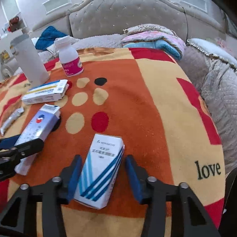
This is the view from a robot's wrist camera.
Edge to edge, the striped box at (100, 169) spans 3.4 cm.
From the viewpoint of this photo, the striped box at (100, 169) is 9.8 cm away.
